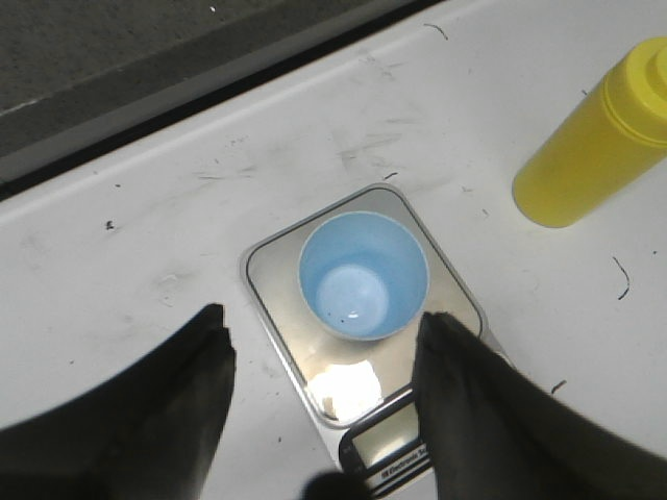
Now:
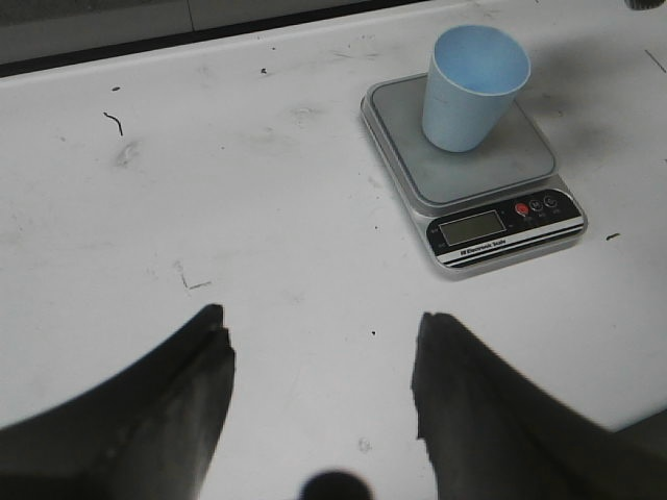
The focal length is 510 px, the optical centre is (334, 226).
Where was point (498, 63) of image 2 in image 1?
[390, 252]
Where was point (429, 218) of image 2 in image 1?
[339, 433]
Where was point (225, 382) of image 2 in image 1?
on the gripper
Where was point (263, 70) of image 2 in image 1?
[108, 224]
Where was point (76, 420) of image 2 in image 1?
on the gripper
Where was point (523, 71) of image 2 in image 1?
[421, 282]
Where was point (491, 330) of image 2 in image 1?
out of view
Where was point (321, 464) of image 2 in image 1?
out of view
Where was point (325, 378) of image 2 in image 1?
out of view
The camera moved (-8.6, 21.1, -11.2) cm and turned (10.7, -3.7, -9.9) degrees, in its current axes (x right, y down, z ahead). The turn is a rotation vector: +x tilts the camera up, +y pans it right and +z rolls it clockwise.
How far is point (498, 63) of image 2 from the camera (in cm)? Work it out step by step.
Same point in image 1: (390, 252)
Lens distortion: small
Corrected for the turn = (390, 252) rotated by (-10.7, 3.7, 9.9) degrees = (412, 362)
Disparity in y = 362 - 63 = 299 px
Pixels from centre = 362 - 226 = 136 px
Depth = (focal length * move down - pixels from centre * move ahead) / disparity = (510 * 21.1 - 136 * (-11.2)) / 299 = (10761 - (-1523.2)) / 299 = 12284.2 / 299 = 41.1 cm
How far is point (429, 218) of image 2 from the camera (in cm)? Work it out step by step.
Same point in image 1: (339, 433)
Lens distortion: small
Corrected for the turn = (339, 433) rotated by (-10.7, 3.7, 9.9) degrees = (326, 555)
Disparity in y = 555 - 218 = 337 px
Pixels from centre = 555 - 226 = 329 px
Depth = (focal length * move down - pixels from centre * move ahead) / disparity = (510 * 21.1 - 329 * (-11.2)) / 337 = (10761 - (-3684.8)) / 337 = 14445.8 / 337 = 42.9 cm
